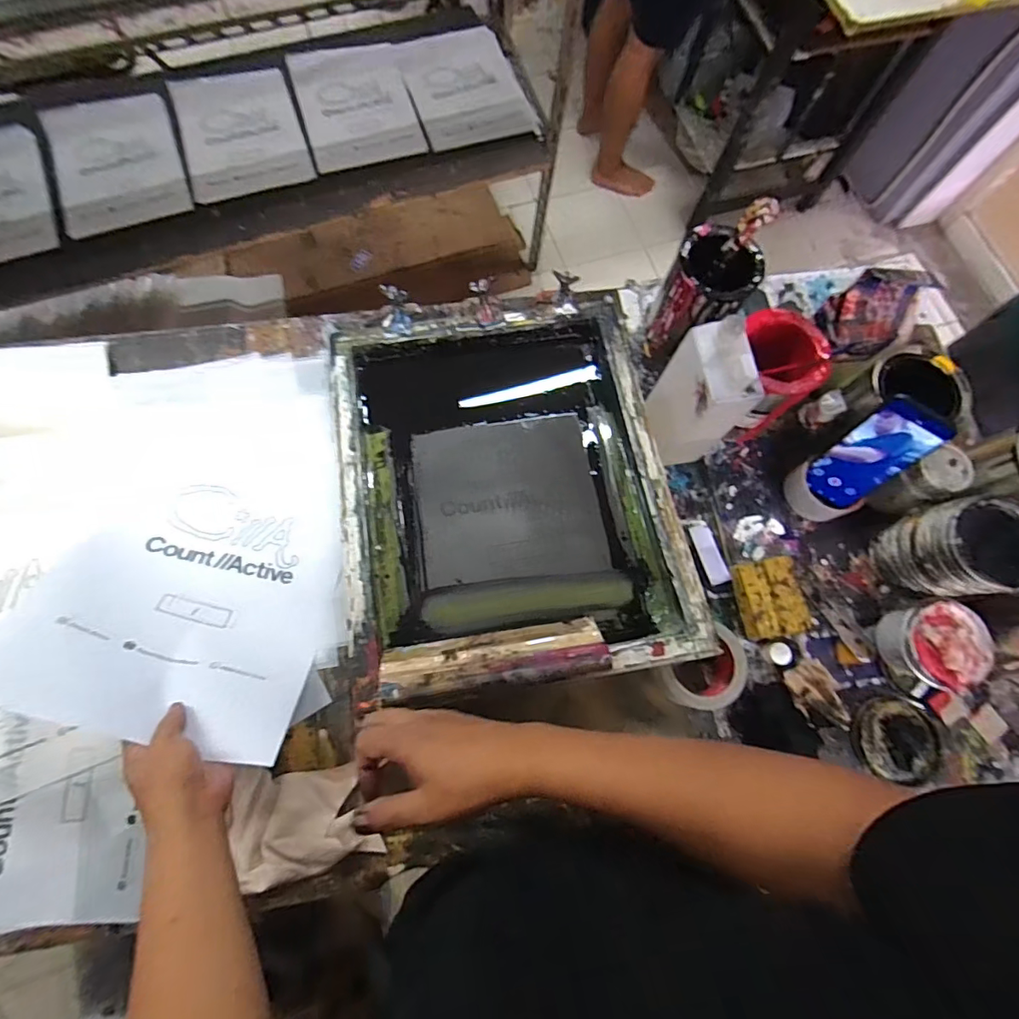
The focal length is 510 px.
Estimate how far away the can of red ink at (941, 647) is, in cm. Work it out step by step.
Edges: (875, 647), (995, 647)
True size across the line of sight ~ 14.5 cm
Size in the image = 995 - 875 = 120 px
Depth = focal length * true size / size in the image = 510 * 14.5 / 120 = 61.6 cm
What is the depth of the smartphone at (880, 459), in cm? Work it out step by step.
Edges: (811, 493), (932, 412)
True size across the line of sight ~ 17.0 cm
Size in the image = sqrt((932 - 811)**2 + (493 - 412)**2) = 146 px
Depth = focal length * true size / size in the image = 510 * 17.0 / 146 = 59.4 cm
